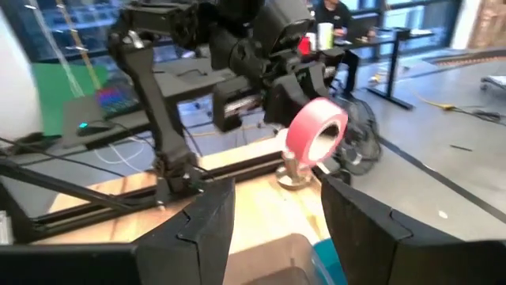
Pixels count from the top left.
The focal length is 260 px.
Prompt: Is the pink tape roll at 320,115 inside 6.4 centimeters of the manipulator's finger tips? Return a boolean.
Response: False

